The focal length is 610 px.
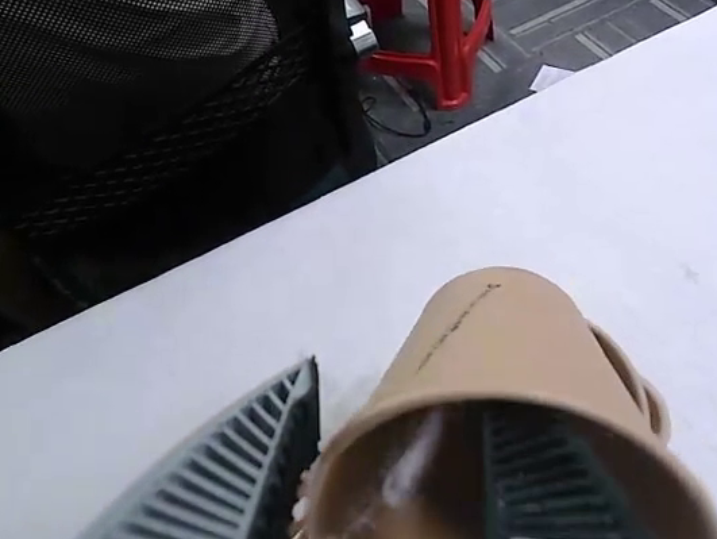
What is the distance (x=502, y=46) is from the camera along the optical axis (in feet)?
4.059

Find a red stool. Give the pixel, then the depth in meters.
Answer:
(450, 18), 1.023 meters

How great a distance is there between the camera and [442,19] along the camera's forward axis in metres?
1.024

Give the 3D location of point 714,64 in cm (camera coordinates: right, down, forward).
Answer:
(23.3, -13.4, 40.7)

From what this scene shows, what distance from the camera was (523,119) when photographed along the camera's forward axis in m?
0.404

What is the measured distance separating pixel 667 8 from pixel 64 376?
133.2 cm

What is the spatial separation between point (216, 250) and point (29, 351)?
12.9 centimetres

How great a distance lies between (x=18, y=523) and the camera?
0.339 meters

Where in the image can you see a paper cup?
[516,341]

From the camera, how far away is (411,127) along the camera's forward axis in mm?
1123

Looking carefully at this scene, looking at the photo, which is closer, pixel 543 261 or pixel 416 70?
pixel 543 261

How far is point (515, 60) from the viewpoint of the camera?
122.0cm

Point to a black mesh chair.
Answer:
(126, 73)

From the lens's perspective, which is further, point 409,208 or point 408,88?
point 408,88

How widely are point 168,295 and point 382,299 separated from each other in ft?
0.440

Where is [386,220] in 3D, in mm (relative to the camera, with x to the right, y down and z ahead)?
(18, -31, 385)

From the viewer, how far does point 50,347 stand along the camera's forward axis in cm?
37.4

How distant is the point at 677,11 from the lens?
49.10 inches

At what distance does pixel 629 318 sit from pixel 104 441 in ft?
0.987

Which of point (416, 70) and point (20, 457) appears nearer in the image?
point (20, 457)
